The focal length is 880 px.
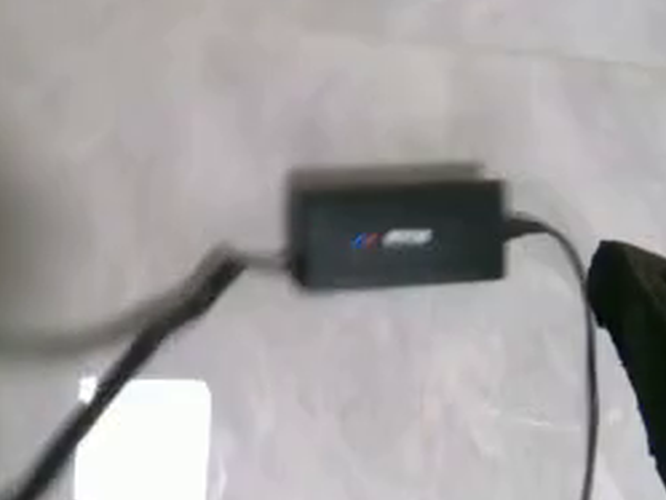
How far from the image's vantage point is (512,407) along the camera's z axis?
1.000 metres

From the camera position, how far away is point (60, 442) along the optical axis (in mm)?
821

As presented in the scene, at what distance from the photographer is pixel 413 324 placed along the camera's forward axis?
3.090ft

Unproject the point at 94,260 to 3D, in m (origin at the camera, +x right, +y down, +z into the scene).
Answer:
(-0.232, 0.010, 0.817)

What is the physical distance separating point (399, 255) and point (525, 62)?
0.884 ft

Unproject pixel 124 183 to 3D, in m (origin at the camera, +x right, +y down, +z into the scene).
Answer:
(-0.203, -0.065, 0.819)

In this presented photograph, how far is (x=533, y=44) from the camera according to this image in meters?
0.986

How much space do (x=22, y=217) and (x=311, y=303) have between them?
0.301m

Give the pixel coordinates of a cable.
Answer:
(402, 231)

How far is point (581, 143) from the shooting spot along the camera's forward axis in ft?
3.324

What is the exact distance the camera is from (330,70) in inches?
35.25

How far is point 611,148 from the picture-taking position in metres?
1.028

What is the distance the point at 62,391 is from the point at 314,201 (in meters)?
0.308

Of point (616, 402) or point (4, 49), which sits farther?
point (616, 402)

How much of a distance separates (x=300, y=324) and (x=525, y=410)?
28.8 centimetres

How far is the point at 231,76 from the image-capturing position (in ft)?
2.806
